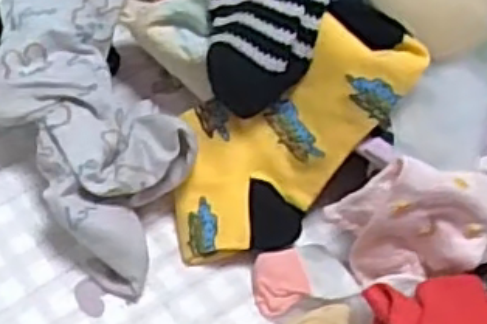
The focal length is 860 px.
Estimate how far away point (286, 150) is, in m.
0.487
